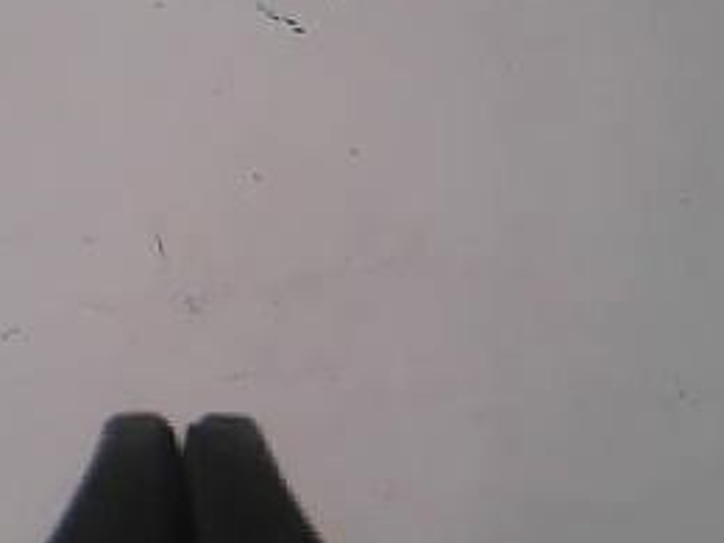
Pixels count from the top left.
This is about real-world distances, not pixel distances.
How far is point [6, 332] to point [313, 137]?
approx. 7.8 cm
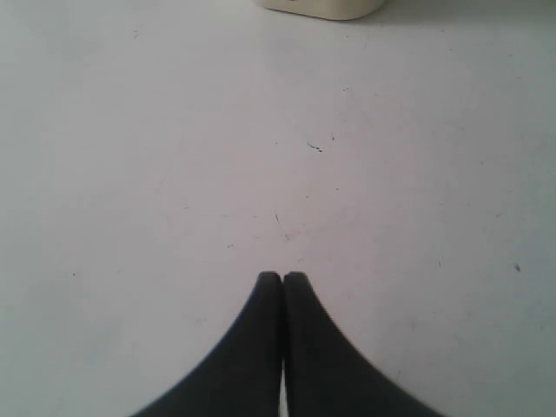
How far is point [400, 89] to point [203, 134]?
approx. 17.1 cm
